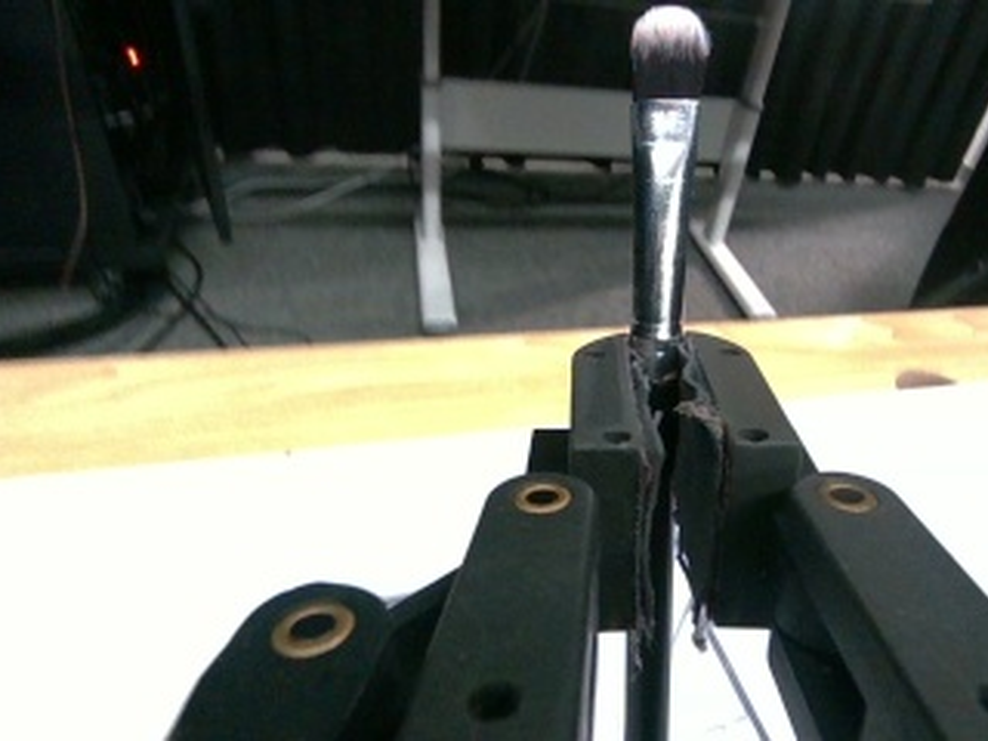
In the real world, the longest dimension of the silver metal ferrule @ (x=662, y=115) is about four centimetres.
